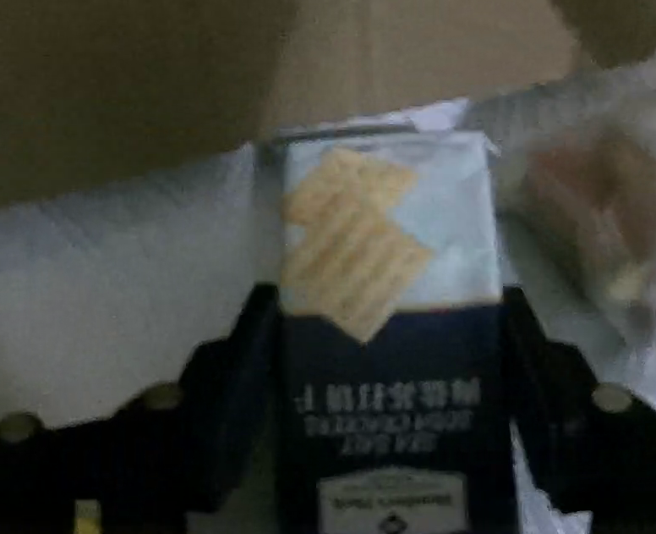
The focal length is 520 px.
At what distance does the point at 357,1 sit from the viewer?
101 mm

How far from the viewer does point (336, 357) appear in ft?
0.352

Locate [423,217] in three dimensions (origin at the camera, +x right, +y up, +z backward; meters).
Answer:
(0.021, 0.011, -0.114)

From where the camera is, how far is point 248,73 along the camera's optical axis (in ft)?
0.366

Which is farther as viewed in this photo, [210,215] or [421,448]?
[210,215]

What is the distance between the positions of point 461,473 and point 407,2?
0.102m

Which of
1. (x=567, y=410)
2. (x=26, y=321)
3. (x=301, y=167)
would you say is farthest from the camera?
(x=26, y=321)

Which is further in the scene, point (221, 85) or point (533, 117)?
point (533, 117)

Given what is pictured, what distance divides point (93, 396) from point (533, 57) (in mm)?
159

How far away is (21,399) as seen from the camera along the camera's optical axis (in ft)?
0.455

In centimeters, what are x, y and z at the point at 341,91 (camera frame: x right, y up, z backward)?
(0.3, 4.4, -12.5)

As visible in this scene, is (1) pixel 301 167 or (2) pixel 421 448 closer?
(2) pixel 421 448

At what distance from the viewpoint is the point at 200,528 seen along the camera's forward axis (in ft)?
0.414

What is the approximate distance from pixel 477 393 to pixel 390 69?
7.9 centimetres

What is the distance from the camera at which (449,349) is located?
0.105 metres

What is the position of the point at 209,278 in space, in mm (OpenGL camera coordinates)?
(-35, -4, -149)

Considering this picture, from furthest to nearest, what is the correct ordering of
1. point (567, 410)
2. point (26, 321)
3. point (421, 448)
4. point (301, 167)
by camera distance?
point (26, 321), point (301, 167), point (421, 448), point (567, 410)

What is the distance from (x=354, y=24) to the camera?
0.106 m

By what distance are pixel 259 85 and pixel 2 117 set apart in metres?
0.065

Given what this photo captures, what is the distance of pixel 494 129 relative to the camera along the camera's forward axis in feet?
0.517

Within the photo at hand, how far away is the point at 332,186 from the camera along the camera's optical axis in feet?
0.388

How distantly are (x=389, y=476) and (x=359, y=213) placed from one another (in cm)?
5.7

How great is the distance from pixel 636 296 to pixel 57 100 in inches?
6.54
